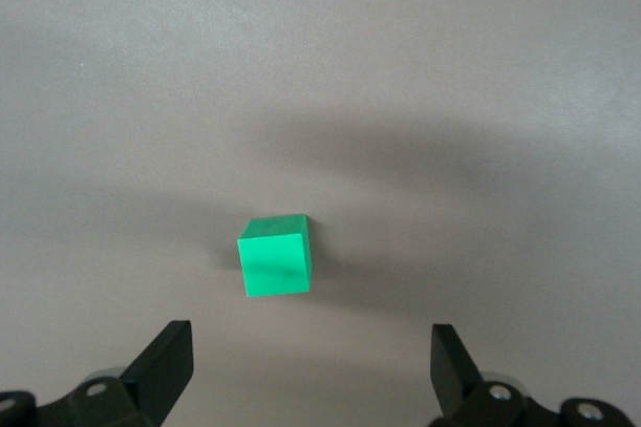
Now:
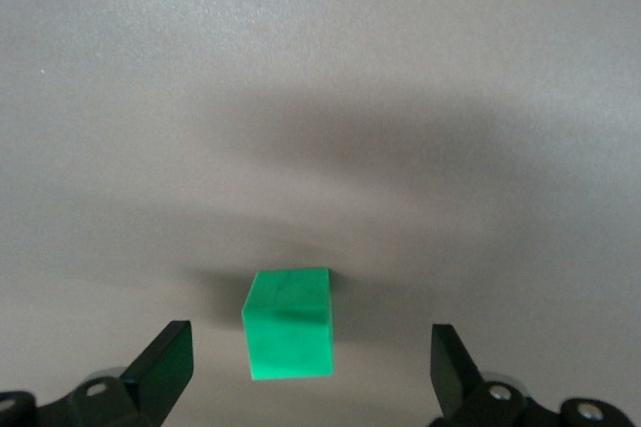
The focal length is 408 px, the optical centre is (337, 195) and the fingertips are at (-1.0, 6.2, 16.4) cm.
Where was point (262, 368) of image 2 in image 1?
[254, 287]
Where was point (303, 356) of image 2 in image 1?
[285, 275]
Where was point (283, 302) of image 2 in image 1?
[270, 234]
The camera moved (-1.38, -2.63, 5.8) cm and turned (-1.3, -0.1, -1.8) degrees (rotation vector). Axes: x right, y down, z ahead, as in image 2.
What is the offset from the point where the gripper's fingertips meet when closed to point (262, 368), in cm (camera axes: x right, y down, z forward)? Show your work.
Same point in image 1: (254, 287)
Lens distortion: small
Corrected for the turn = (254, 287) rotated by (1.3, 0.1, 1.8) degrees = (252, 275)
Parallax in y = 275 - 368 = -93 px
Pixels from centre = 275 - 195 = 80 px
Depth = (focal length * move down - pixels from centre * move ahead) / parallax = (408 * (-2.63) - 80 * 5.8) / (-93) = (-1073.04 - 464) / (-93) = -1537.04 / (-93) = 16.5 cm
Right of the camera = (x - centre x) * depth / focal length = (262 - 337) * 16.5 / 408 = -3.0 cm
Down from the camera = (y - centre y) * depth / focal length = (368 - 195) * 16.5 / 408 = 7.0 cm
Offset = (right, down, depth) - fingertips = (-3.0, 7.0, 16.5) - (-1.0, 6.2, 16.4) = (-2.0, 0.8, 0.1) cm
If I closed now, would that point be between the fingertips? maybe
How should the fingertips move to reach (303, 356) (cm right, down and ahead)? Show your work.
Same point in image 1: (285, 275)
Lens distortion: small
Corrected for the turn = (285, 275) rotated by (1.3, 0.1, 1.8) degrees = (284, 264)
Parallax in y = 264 - 356 = -92 px
Pixels from centre = 264 - 195 = 69 px
Depth = (focal length * move down - pixels from centre * move ahead) / parallax = (408 * (-2.63) - 69 * 5.8) / (-92) = (-1073.04 - 400.2) / (-92) = -1473.24 / (-92) = 16.0 cm
Right of the camera = (x - centre x) * depth / focal length = (303 - 337) * 16.0 / 408 = -1.3 cm
Down from the camera = (y - centre y) * depth / focal length = (356 - 195) * 16.0 / 408 = 6.3 cm
Offset = (right, down, depth) - fingertips = (-1.3, 6.3, 16.0) - (-1.0, 6.2, 16.4) = (-0.3, 0.1, -0.4) cm
If I closed now, would that point be between the fingertips? yes
